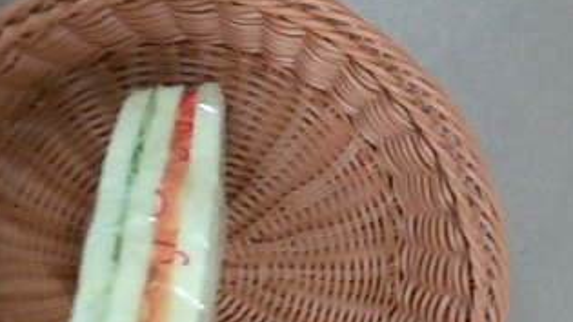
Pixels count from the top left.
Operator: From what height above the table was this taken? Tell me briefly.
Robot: The camera is at 14.0 inches.
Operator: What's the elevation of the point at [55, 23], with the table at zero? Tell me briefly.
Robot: Its height is 1.9 inches.
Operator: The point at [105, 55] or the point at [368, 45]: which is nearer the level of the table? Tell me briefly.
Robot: The point at [105, 55] is lower.
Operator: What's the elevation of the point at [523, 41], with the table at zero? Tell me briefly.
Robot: Its height is 0.0 inches.
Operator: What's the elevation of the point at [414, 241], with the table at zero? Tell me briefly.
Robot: Its height is 0.9 inches.
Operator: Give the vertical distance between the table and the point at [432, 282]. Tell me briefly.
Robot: Its height is 1.4 inches.
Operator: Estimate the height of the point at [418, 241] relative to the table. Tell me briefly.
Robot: It's 1.0 inches up.
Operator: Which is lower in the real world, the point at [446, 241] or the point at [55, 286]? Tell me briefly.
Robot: The point at [55, 286] is lower.
